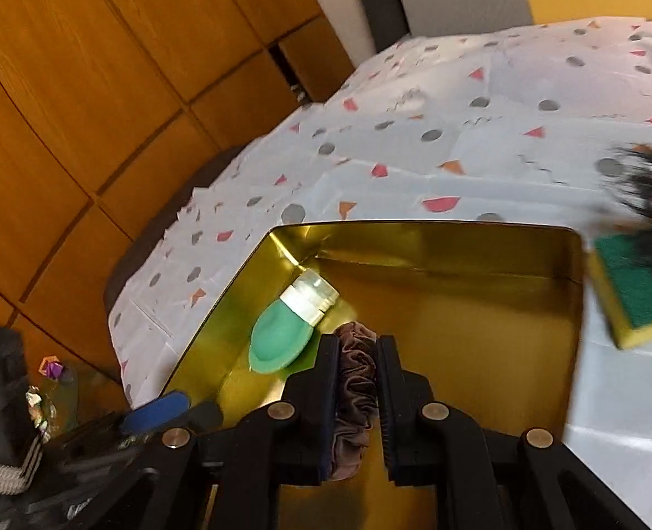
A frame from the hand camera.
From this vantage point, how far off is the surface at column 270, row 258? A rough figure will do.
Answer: 13 inches from the camera.
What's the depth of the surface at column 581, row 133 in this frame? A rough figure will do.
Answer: It's about 11 inches away.
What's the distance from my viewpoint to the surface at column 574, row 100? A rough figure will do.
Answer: About 13 inches.
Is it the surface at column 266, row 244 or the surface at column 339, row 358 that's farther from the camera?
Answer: The surface at column 266, row 244 is further away.
